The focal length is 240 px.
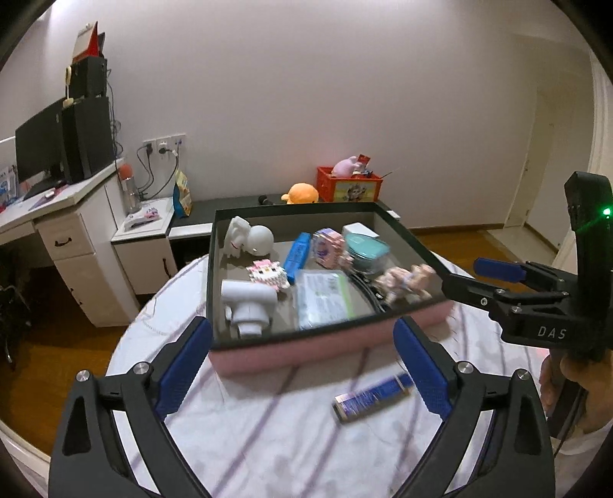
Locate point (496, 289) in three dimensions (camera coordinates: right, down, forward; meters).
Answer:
(0.127, 0.024, 0.113)

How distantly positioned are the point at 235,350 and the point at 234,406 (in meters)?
0.058

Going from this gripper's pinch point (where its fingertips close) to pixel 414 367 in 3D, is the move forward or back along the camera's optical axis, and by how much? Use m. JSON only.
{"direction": "back", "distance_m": 0.047}

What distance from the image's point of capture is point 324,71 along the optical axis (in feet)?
3.275

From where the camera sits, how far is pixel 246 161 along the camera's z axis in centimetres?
120.0

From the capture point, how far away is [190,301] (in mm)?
267

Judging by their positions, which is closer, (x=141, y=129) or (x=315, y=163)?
(x=141, y=129)

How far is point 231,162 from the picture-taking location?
118.3cm

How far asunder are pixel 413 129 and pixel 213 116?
1.256 m

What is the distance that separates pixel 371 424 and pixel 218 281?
24.3 cm

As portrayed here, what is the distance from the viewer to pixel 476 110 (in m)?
1.298

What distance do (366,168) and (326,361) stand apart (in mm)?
1369

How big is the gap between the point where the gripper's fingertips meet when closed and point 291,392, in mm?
112

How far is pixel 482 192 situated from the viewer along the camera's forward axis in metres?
1.847

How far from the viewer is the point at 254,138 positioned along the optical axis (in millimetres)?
1142

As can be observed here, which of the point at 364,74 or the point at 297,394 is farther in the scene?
the point at 364,74

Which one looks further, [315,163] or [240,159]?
[315,163]

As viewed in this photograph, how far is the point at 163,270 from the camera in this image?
100.2cm

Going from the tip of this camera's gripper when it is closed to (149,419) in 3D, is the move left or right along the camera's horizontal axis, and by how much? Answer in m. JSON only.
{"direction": "left", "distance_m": 0.042}

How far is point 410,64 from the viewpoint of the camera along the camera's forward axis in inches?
40.69

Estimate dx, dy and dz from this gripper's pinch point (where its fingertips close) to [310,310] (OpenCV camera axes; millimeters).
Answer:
(9, 23, 99)

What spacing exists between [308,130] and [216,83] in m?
0.571

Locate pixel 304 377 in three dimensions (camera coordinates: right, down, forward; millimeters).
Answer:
(3, 120, 204)

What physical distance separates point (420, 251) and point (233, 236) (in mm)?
264

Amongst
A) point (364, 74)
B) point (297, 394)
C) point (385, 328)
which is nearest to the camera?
point (297, 394)

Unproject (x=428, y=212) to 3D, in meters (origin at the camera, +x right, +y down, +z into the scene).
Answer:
(1.077, -0.341, 1.780)

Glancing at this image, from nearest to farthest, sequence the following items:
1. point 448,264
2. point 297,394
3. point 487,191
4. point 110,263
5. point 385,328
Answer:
point 297,394, point 385,328, point 448,264, point 110,263, point 487,191
